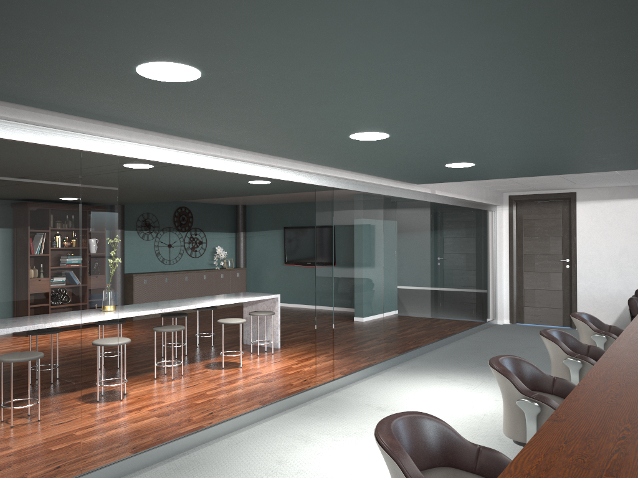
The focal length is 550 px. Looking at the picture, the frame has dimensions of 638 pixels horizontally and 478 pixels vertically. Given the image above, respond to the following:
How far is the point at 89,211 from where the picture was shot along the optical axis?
309 cm

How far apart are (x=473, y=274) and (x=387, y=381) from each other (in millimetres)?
3392

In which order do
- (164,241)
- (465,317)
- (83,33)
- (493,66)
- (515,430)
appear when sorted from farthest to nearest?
(164,241) > (465,317) > (515,430) > (493,66) > (83,33)

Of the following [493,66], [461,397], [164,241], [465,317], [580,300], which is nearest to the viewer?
[493,66]

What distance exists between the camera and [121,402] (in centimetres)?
474

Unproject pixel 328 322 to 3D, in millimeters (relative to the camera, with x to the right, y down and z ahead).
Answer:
(83, 762, 5059)

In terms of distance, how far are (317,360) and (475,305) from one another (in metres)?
4.18

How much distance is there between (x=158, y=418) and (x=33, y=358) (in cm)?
169

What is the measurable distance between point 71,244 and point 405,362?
4.25 metres

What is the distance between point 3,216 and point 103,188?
1.91ft

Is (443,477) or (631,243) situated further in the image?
(631,243)

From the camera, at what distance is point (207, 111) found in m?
2.79

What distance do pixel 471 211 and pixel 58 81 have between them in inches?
270

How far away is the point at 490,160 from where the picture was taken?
14.9 ft

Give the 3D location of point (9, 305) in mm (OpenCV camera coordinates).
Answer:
(-1523, 330, 2720)

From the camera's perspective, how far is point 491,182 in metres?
7.59

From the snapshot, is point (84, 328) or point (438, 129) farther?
point (438, 129)

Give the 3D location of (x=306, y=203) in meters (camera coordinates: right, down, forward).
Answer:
(-0.27, -0.74, 11.58)

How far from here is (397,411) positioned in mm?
4468

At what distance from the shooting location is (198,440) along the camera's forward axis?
3710 mm

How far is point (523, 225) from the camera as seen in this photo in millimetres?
9133

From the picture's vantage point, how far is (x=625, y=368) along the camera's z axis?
9.37 ft

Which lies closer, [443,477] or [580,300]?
[443,477]
